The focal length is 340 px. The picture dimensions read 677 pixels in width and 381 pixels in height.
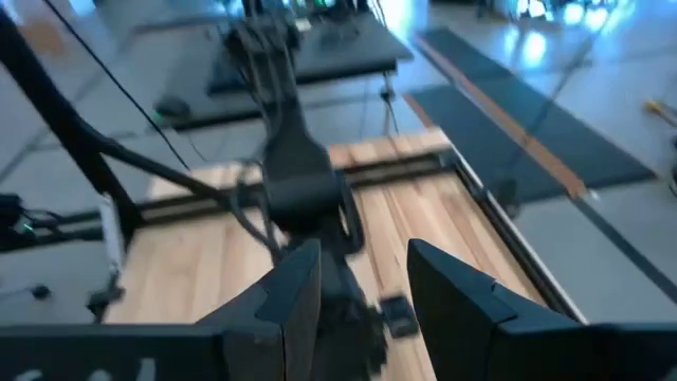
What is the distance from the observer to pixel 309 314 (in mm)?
83

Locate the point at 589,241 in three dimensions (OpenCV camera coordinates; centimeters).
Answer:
(121.6, 23.4, 164.9)

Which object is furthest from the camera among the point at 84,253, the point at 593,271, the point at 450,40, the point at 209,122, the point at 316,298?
the point at 450,40

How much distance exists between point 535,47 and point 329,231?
4.033 meters

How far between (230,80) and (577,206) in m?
1.819

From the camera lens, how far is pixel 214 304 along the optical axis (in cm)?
59.3

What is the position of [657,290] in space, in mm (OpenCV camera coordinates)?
(1340, 406, 1435)

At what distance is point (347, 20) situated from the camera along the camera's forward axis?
1266 millimetres

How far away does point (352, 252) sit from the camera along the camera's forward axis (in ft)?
0.992

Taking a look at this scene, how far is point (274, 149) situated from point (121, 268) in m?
0.536

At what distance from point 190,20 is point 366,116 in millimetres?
3705

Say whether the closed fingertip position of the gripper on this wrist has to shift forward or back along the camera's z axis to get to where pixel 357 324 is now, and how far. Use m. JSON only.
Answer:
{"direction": "forward", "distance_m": 0.151}

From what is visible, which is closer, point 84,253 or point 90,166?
point 90,166

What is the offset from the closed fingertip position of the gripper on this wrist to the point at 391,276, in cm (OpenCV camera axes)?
(8.7, 12.8, 49.7)

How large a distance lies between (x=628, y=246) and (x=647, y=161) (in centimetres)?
78.0

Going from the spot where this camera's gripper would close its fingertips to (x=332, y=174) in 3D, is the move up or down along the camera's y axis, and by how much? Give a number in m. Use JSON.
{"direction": "up", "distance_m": 0.035}

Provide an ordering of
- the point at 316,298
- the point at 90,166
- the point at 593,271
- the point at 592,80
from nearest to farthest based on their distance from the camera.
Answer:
the point at 316,298 < the point at 90,166 < the point at 593,271 < the point at 592,80

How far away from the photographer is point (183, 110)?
0.984m

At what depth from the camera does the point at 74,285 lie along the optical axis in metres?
1.699

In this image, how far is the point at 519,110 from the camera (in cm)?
259.1

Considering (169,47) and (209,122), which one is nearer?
(209,122)

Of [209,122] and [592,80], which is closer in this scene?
[209,122]

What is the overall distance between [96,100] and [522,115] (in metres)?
3.766

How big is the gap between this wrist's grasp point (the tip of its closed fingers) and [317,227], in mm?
204

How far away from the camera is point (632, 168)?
2.005 metres

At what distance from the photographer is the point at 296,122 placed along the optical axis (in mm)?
333

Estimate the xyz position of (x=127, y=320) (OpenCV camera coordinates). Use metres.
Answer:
(-0.354, 0.216, 0.583)
